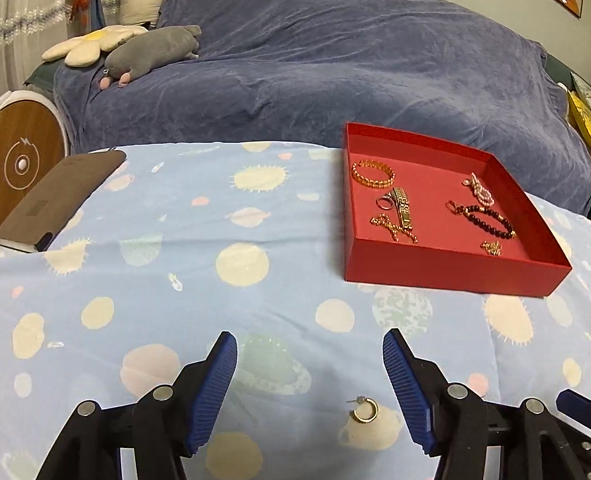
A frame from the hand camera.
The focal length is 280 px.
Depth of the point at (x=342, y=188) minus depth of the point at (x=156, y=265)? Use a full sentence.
The distance from the camera to the point at (x=342, y=188) exceeds that to the point at (x=156, y=265) by 0.094 meters.
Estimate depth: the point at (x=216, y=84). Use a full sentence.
From where the picture was taken, the point at (x=216, y=84) is about 0.745 meters away.
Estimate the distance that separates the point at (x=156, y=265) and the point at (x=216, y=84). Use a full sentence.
The distance from the point at (x=156, y=265) to the point at (x=216, y=84) is 0.724 meters.
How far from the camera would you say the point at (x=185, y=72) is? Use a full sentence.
Along the camera's viewing axis, the point at (x=185, y=72) is 0.794 meters out.
